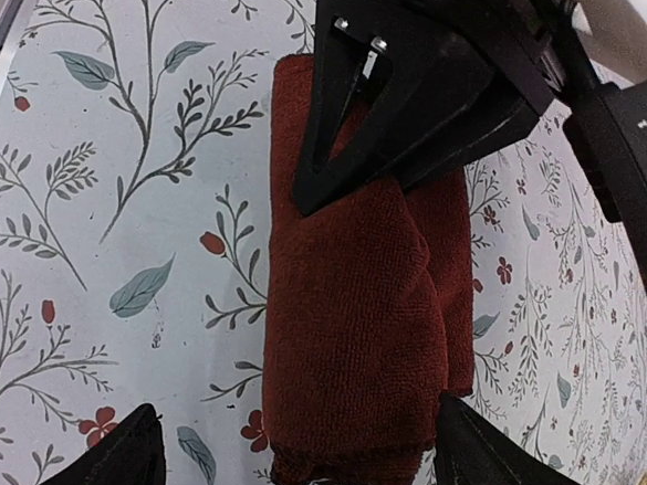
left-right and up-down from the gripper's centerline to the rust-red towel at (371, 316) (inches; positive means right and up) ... 0.8, 0.9
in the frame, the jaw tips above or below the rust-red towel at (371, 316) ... below
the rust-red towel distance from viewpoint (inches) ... 4.0
